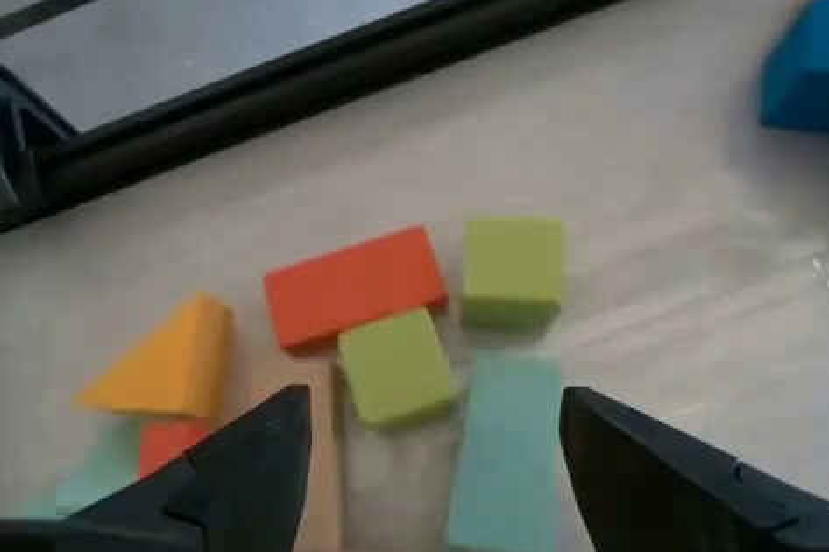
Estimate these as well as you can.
A gripper closing on the green block near (396, 370) needs an opening of about 1.2 inches.
Judging by eye, the yellow block near (167, 381) is 7.4 inches from the camera.
In the real scene, the yellow block near (167, 381) and the green block near (396, 370) are separated by 3.0 inches, point to point.
